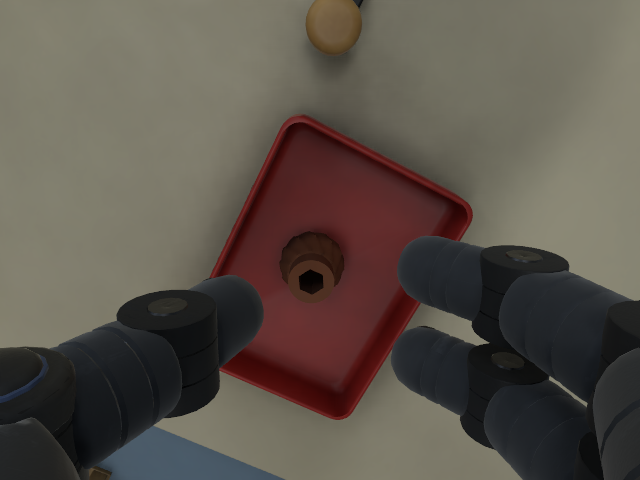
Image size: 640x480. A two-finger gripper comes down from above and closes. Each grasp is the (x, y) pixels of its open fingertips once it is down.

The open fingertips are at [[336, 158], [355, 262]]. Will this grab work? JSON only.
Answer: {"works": false, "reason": "slips"}

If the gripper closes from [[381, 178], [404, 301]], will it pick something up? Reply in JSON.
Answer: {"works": false, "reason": "misses"}

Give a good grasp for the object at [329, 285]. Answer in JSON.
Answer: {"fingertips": [[301, 210], [321, 308]]}

